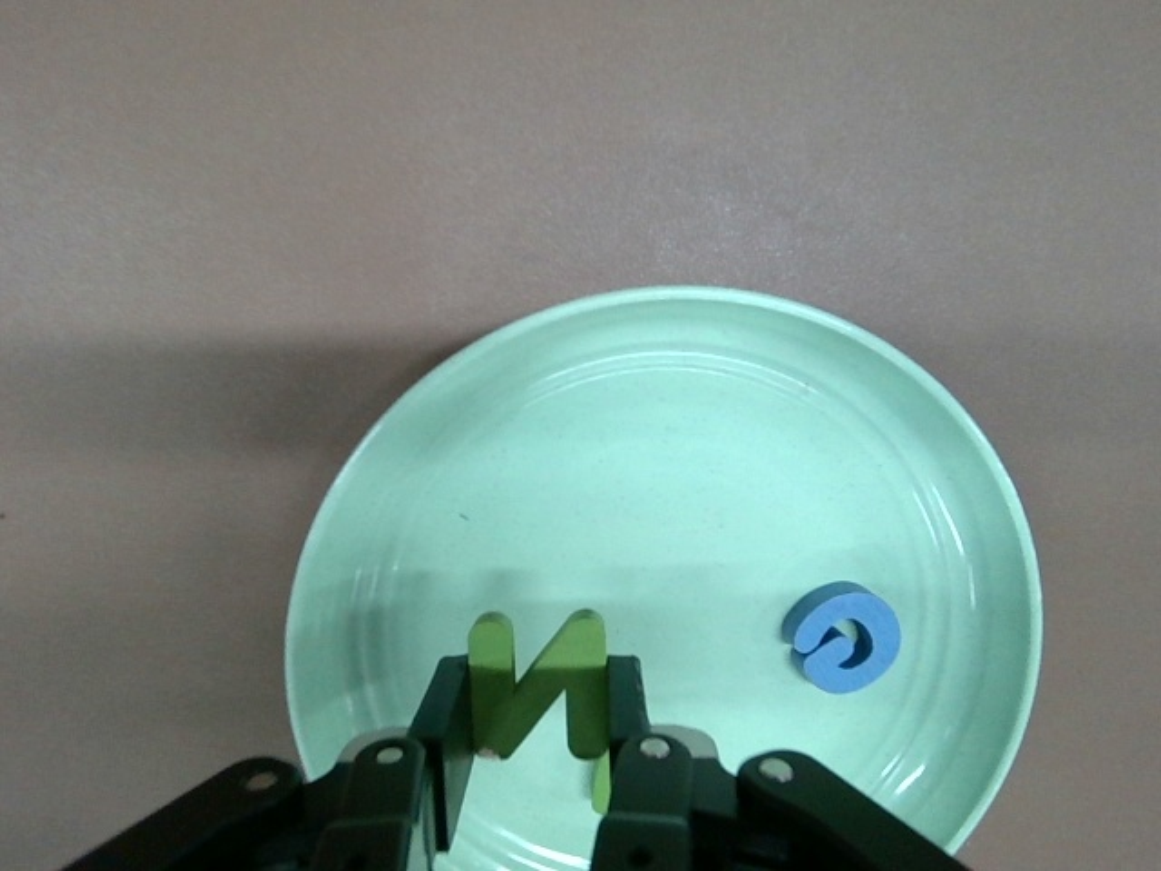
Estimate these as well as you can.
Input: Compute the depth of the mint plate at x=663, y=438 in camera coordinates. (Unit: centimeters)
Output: ~19.1 centimeters.
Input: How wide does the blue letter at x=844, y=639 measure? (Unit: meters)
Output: ~0.029 meters.
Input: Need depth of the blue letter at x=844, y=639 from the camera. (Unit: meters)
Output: ~0.198 meters.
